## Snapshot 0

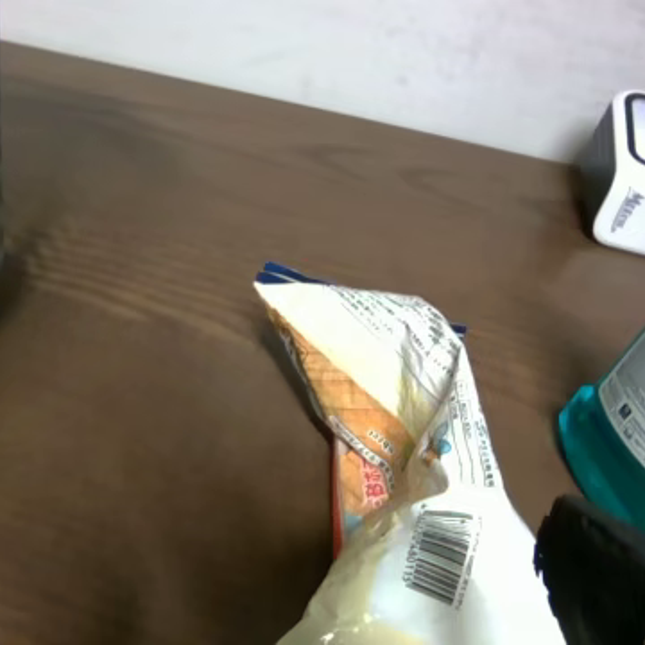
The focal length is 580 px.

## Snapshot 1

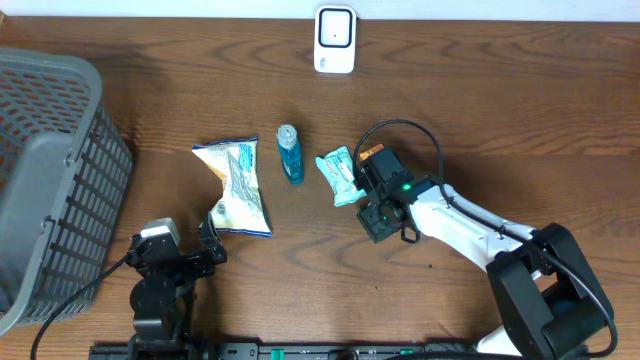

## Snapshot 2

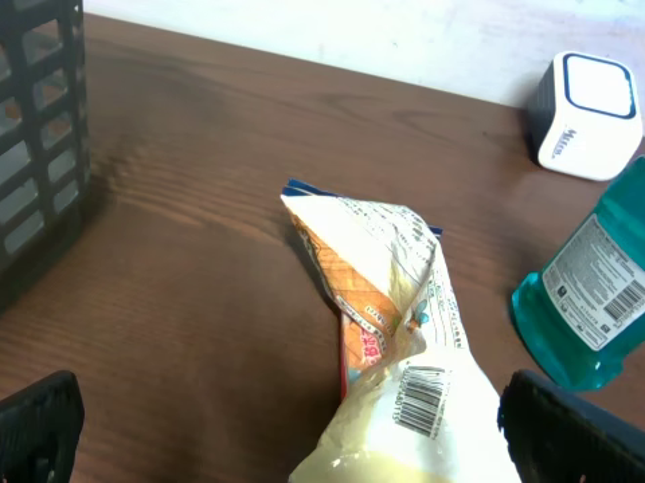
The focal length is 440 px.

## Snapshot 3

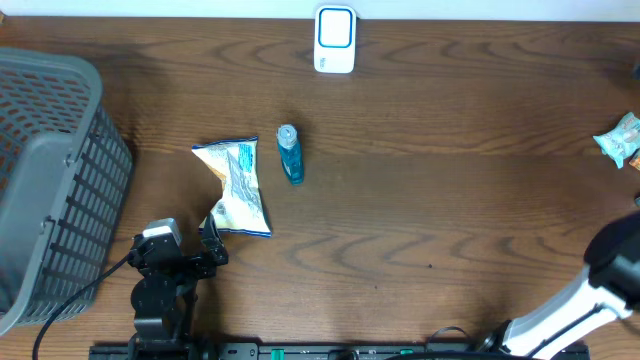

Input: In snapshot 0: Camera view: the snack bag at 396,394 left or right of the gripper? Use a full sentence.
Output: The lateral correction needed for the snack bag at 396,394 is to the right.
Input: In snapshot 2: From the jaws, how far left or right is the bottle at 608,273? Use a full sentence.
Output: The left/right displacement of the bottle at 608,273 relative to the tool tip is 17.5 centimetres right.
